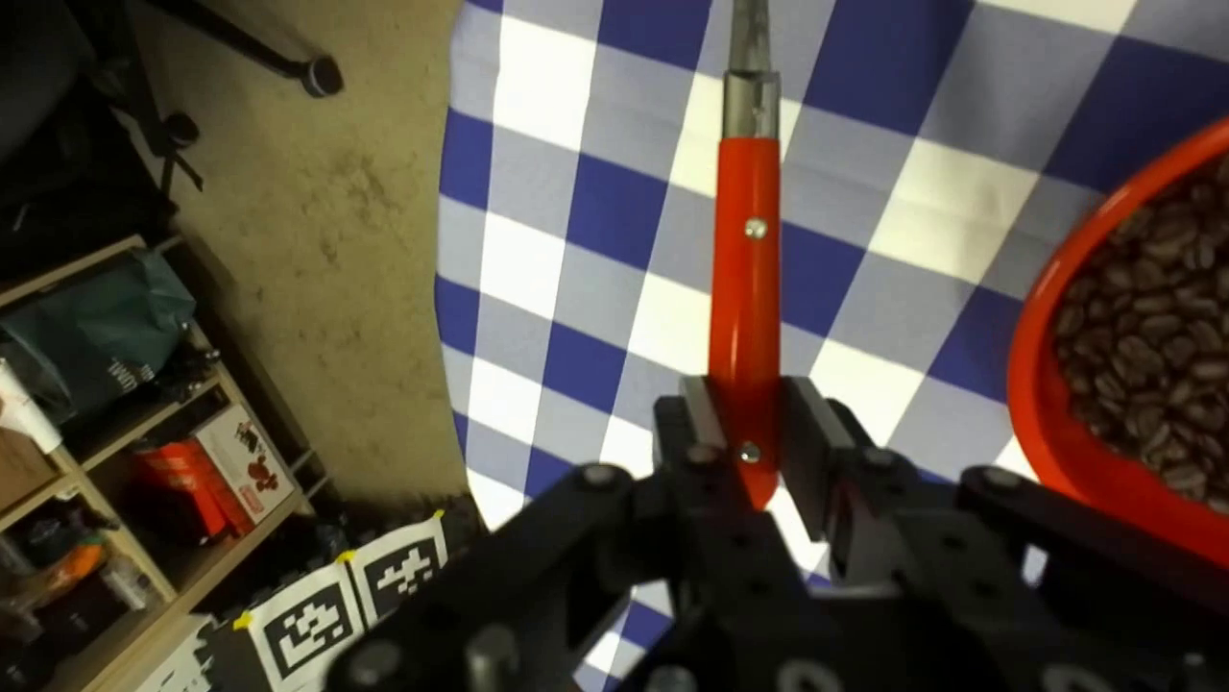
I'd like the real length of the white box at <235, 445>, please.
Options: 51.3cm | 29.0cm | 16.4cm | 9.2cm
29.0cm
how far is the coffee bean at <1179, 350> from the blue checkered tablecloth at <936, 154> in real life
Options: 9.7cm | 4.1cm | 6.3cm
9.7cm
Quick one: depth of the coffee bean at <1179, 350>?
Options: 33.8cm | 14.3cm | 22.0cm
22.0cm
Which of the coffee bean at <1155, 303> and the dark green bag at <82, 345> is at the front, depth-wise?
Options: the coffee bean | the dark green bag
the coffee bean
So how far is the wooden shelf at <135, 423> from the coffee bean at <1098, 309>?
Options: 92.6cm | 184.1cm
184.1cm
